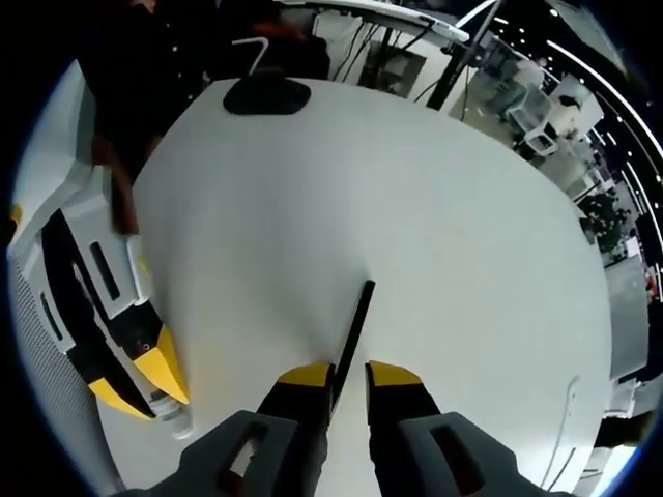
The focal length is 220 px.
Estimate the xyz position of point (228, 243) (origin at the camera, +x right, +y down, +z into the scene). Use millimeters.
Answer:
(-77, -9, 135)

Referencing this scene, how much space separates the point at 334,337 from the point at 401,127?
239 millimetres

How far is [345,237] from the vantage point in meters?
0.154

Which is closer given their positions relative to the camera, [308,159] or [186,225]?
[186,225]

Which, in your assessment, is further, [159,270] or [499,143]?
[499,143]

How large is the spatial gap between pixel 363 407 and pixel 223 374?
8.9 centimetres

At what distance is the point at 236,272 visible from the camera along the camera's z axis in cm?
13.0

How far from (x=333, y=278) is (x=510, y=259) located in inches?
7.70

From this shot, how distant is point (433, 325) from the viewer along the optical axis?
14.4 cm

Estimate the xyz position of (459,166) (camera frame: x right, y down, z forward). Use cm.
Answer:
(14.4, -11.1, 22.3)

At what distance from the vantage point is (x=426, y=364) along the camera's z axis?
132 millimetres

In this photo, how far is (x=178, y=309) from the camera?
4.41 inches

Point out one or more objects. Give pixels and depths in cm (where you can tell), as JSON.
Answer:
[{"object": "mouse", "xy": [266, 95], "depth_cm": 16.9}, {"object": "cable", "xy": [355, 326]}]

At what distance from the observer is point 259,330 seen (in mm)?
120

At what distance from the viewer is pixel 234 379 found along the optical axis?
0.106 metres

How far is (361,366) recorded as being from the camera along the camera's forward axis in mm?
125

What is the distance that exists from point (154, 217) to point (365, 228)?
0.564 ft

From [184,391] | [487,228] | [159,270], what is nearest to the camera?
[184,391]
